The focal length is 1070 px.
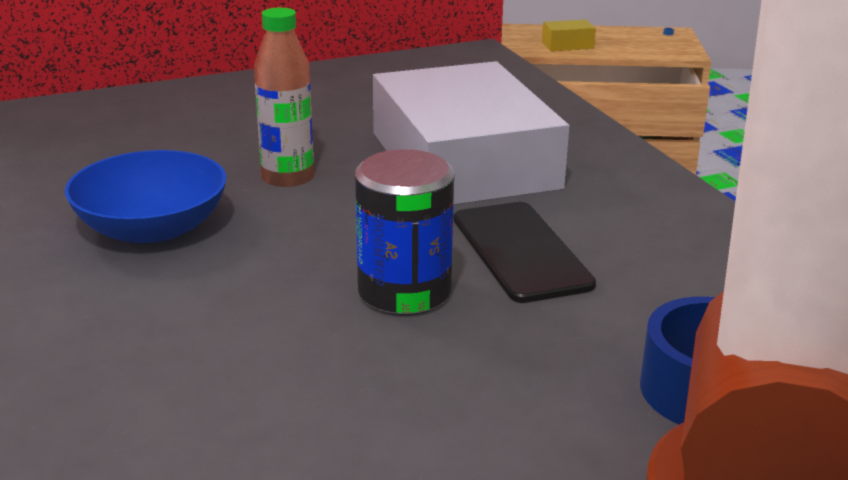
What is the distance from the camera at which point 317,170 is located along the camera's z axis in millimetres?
1045

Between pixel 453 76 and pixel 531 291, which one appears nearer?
pixel 531 291

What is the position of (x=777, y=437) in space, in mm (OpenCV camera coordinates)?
(175, 98, 527)

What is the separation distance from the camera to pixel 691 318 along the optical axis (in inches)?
29.69

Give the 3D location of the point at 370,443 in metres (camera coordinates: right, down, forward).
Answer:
(-0.034, 0.131, 0.687)

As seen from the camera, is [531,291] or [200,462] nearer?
[200,462]

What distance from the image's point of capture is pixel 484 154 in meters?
0.968

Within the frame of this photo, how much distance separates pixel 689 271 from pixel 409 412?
298 millimetres

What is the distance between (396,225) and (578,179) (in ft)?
1.022

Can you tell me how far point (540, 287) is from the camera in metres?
0.841

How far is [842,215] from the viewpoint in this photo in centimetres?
48.2

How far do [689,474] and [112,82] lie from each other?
2.949 ft

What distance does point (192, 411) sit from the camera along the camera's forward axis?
713 mm

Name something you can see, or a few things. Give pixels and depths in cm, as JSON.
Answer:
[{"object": "bowl", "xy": [146, 194], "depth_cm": 97.3}, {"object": "phone", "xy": [523, 252], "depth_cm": 89.0}]

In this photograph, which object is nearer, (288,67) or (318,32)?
(288,67)

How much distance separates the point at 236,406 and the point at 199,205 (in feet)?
0.740

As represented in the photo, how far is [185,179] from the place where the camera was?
97.5 centimetres

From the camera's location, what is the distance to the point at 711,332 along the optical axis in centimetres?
59.3
